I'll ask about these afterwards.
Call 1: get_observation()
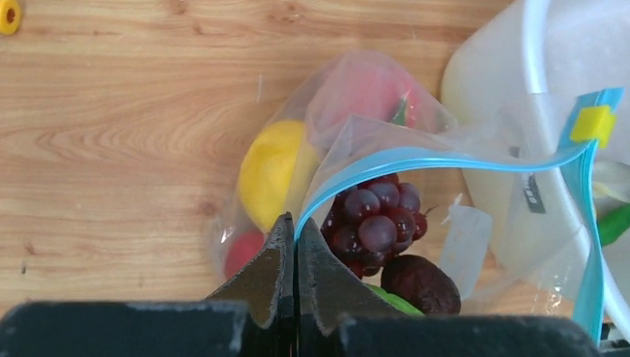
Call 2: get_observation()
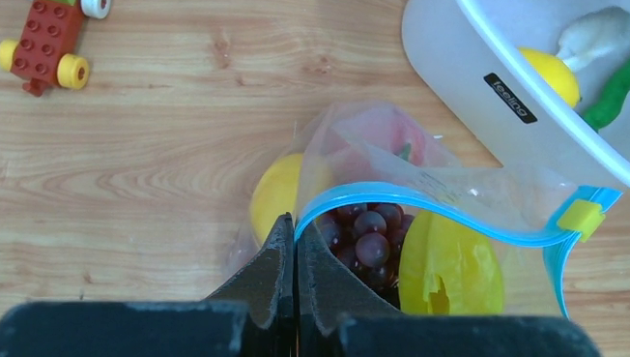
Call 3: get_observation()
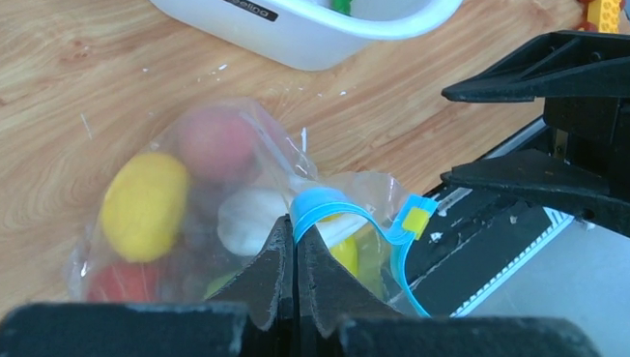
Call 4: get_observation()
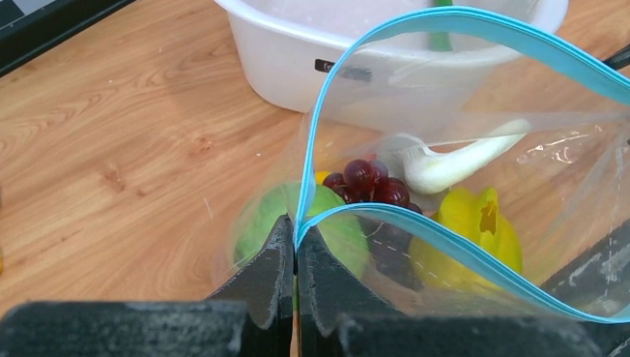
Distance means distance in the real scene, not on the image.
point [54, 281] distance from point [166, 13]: 315 millimeters.
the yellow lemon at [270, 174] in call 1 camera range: 277 millimeters.
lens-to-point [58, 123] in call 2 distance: 339 millimeters.
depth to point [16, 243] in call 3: 317 millimeters.
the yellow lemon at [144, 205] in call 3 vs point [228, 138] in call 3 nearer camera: The yellow lemon at [144, 205] in call 3.
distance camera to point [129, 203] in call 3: 298 millimeters.
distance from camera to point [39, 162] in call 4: 391 millimeters.
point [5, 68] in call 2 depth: 315 millimeters.
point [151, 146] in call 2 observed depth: 348 millimeters.
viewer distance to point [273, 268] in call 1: 98 millimeters.
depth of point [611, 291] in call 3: 542 millimeters.
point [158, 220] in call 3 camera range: 301 millimeters.
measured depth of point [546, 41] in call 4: 166 millimeters.
